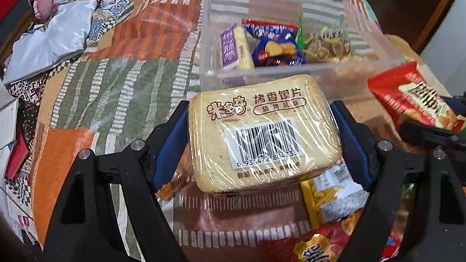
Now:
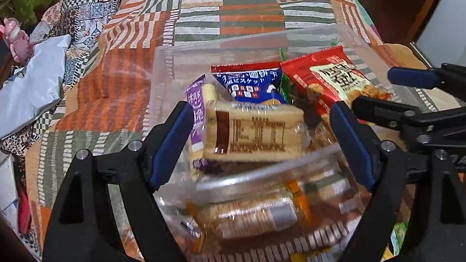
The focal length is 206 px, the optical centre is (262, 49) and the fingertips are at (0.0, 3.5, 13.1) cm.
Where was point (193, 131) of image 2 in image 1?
[226, 57]
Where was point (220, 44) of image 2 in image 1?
[248, 10]
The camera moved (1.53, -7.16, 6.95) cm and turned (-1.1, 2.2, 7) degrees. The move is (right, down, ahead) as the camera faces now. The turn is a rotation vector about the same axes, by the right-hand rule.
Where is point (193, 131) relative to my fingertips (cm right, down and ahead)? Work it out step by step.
Match in image 1: (226, 57)
Lens distortion: too large to triangulate
Estimated depth ≈ 18.9 cm
Right of the camera ≈ -7.0 cm
Down from the camera ≈ 8.3 cm
From the fingertips = (right, down, depth) - fingertips = (-7.0, 8.3, 18.9) - (0.0, 3.5, 13.1) = (-7.0, 4.8, 5.8) cm
Between the fingers? no
